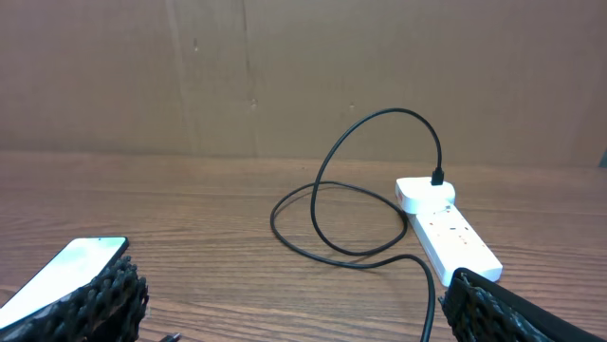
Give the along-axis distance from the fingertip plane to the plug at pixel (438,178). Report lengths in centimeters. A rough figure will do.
The gripper's remaining advance to be level with the plug at pixel (438,178) is 29 centimeters.

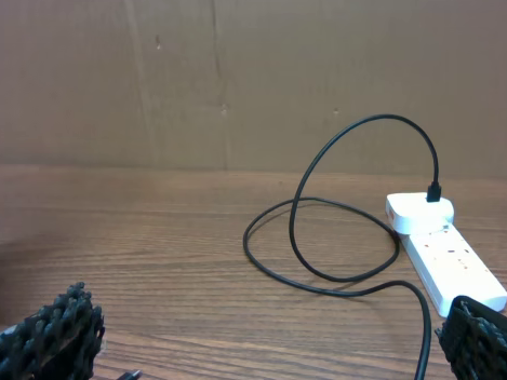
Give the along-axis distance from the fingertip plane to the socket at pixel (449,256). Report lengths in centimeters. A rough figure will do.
The gripper's remaining advance to be level with the socket at pixel (449,256) is 23 centimeters.

